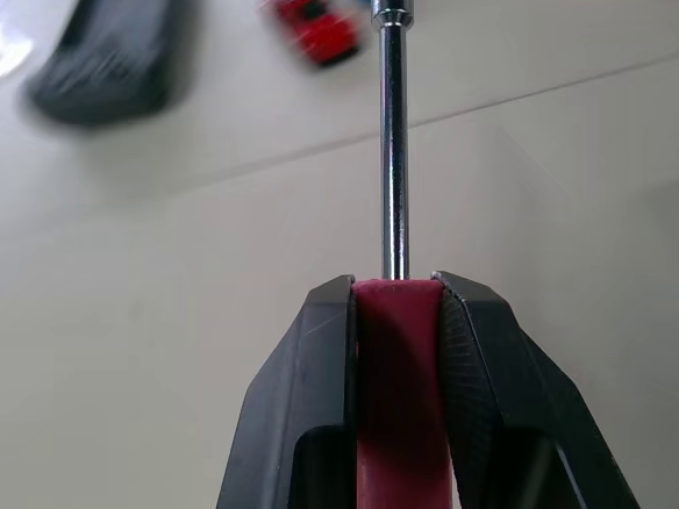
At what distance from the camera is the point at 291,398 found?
0.061 m

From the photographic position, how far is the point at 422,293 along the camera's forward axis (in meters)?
0.087

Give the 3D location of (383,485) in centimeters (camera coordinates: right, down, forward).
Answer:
(0.8, 4.2, 8.3)

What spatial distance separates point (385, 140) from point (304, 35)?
0.239m

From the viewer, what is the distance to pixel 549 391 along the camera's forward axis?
60mm

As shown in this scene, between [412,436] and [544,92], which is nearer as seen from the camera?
[412,436]

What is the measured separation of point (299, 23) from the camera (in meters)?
0.313

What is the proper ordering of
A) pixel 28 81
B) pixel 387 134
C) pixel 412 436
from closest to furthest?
pixel 412 436, pixel 387 134, pixel 28 81

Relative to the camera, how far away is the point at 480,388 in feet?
0.208

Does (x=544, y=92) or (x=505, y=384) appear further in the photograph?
(x=544, y=92)

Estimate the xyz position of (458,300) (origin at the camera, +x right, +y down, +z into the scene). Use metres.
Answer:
(0.021, 0.008, 0.079)

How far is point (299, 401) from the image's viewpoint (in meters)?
0.061

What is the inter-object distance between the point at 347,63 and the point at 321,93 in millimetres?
32

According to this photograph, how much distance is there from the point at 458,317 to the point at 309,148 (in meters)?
0.217

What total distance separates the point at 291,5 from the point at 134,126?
0.139 metres

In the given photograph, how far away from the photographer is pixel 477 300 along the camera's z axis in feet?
0.250

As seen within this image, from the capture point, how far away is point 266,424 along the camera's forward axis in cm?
6.0

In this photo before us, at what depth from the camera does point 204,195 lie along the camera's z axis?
0.274 metres

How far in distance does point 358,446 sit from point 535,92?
0.828ft

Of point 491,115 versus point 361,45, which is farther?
point 361,45

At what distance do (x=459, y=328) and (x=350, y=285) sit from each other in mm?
22

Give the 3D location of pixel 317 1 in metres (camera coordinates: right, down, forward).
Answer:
(-0.015, -0.177, 0.316)

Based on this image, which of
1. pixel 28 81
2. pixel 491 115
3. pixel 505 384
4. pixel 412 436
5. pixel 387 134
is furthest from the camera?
pixel 28 81
